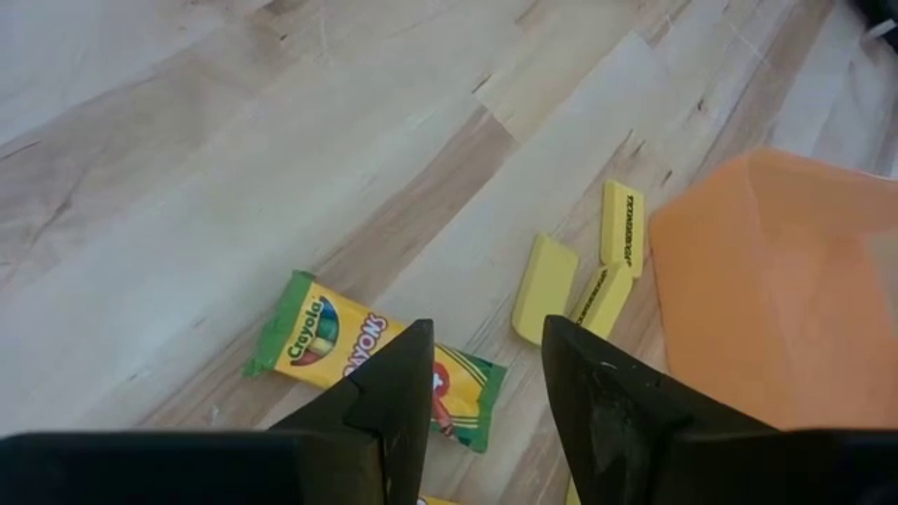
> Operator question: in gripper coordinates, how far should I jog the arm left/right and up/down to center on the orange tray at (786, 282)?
Right: 21.9 cm, then down: 6.7 cm
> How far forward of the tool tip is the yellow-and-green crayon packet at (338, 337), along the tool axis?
~5.1 cm
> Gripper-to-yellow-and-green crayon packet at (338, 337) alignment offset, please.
Left: 5.2 cm, then down: 3.0 cm
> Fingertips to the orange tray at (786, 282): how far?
~29.7 cm
